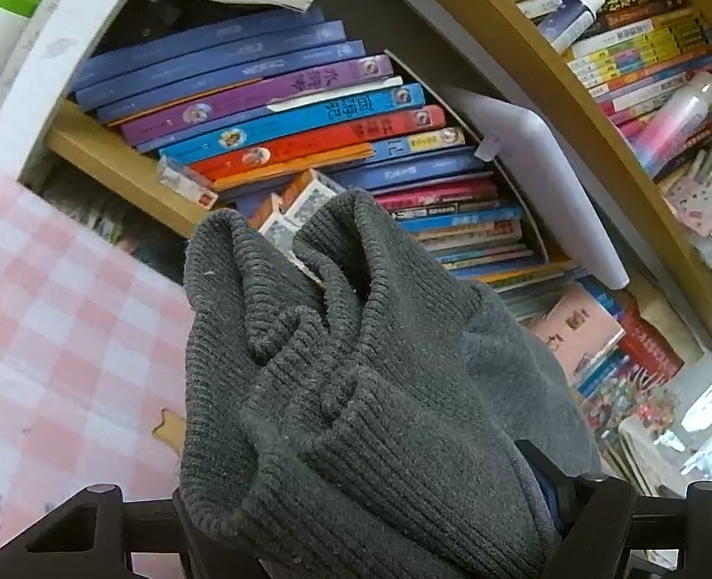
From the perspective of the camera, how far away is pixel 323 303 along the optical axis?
0.096 metres

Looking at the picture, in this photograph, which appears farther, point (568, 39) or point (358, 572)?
point (568, 39)

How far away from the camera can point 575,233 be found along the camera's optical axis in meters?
0.436

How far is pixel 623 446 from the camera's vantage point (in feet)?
1.909

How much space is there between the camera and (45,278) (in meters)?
0.263

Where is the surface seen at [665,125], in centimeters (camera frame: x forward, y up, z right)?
(44.1, 17.4, 30.7)

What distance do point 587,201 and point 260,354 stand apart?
366mm

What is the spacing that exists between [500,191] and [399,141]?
110 millimetres

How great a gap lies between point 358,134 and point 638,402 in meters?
0.520

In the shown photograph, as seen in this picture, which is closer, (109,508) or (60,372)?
(109,508)

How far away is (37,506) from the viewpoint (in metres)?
0.159

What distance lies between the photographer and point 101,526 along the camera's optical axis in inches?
2.99

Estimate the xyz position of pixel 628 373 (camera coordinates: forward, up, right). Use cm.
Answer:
(62.7, -10.9, 36.6)

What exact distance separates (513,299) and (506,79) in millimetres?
234

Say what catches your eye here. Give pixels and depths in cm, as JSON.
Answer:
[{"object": "gray sweater", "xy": [351, 391], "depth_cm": 8.0}]

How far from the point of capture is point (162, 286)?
0.349m

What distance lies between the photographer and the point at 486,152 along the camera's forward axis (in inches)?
16.64

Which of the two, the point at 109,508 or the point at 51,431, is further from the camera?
the point at 51,431
